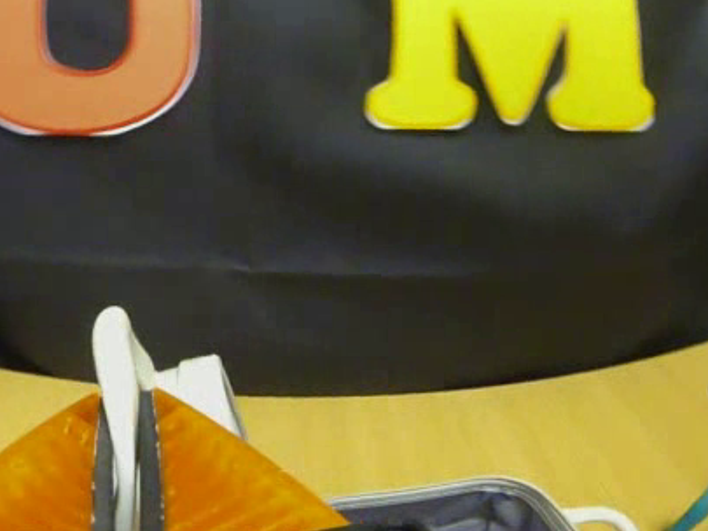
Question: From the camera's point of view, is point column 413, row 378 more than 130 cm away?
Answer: nope

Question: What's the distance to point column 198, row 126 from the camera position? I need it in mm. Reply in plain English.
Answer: Point column 198, row 126 sits 511 mm from the camera.

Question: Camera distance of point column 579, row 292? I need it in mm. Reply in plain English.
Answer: From the viewpoint of this photo, point column 579, row 292 is 650 mm away.

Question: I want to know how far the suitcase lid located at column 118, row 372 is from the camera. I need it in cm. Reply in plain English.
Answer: In camera coordinates, the suitcase lid located at column 118, row 372 has a depth of 13.2 cm.

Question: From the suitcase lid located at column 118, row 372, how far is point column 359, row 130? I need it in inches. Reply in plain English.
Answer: The distance separating the suitcase lid located at column 118, row 372 and point column 359, row 130 is roughly 17.3 in.

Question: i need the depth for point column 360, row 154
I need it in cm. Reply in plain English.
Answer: In this image, the depth of point column 360, row 154 is roughly 53.6 cm.

